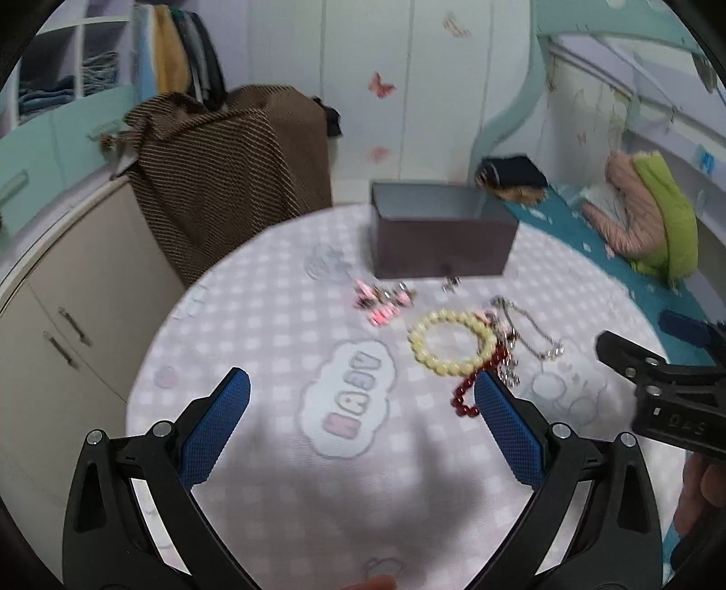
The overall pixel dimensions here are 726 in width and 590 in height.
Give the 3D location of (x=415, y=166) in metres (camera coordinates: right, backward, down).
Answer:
(0.269, -1.316, -0.646)

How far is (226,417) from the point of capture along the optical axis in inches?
3.32

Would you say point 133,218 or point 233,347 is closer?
point 233,347

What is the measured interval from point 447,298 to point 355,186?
1.158 meters

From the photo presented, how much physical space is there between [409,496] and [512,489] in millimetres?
67

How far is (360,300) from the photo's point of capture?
24.3 centimetres

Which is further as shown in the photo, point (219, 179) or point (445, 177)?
point (445, 177)

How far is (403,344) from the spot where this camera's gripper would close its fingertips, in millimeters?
90

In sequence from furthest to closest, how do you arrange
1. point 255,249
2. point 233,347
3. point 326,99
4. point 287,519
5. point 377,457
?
point 326,99 → point 255,249 → point 233,347 → point 377,457 → point 287,519

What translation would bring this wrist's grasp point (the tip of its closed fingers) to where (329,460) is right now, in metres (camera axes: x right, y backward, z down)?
(-0.021, -0.016, 0.067)

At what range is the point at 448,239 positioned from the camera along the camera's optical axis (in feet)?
0.797

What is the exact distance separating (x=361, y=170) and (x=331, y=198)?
0.400 metres

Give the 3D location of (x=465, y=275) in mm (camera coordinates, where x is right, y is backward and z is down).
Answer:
(105, -274, -17)

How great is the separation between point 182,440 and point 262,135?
24.88 inches

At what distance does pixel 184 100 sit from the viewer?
2.110ft

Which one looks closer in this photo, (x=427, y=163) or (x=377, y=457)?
(x=377, y=457)

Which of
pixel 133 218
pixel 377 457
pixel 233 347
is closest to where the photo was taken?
pixel 377 457

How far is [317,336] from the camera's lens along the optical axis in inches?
8.66

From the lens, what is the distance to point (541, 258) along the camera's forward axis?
30.8 cm

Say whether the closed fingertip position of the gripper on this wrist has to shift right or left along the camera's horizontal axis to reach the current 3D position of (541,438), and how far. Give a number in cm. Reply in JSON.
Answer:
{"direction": "right", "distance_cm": 5.2}

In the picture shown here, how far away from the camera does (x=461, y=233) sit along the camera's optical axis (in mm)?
239

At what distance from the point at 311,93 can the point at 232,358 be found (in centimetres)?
129.6

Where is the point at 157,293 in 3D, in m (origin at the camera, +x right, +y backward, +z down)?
(-0.652, -0.706, 0.003)

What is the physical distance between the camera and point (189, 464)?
2.20 inches

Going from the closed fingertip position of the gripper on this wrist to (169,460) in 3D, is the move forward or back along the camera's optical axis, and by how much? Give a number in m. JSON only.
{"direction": "back", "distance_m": 0.082}

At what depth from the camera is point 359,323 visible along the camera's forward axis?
0.231m

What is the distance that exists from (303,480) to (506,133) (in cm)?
157.2
